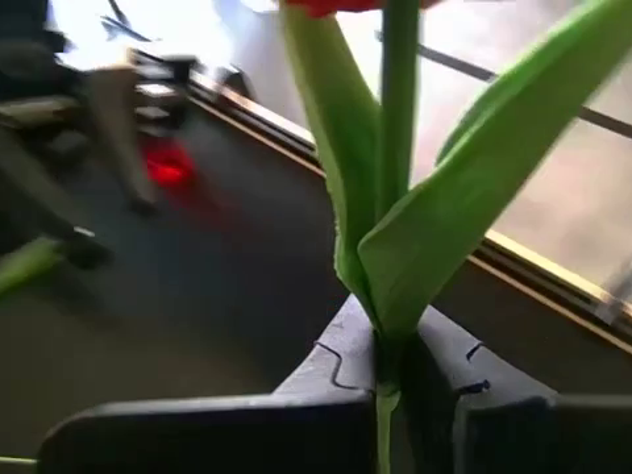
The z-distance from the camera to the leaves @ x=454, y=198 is 7.7 cm.
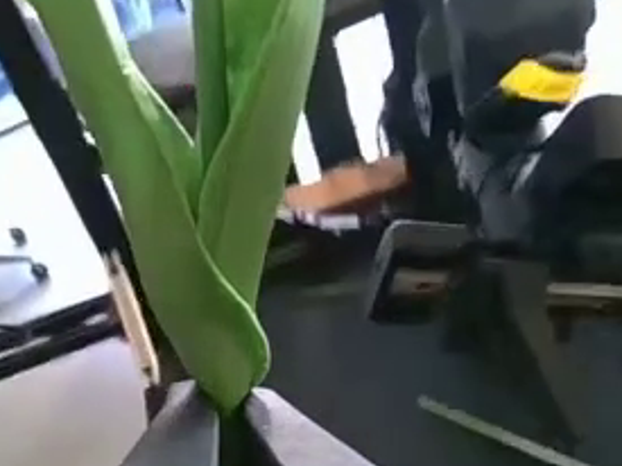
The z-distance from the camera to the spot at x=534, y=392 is 32.3 cm.
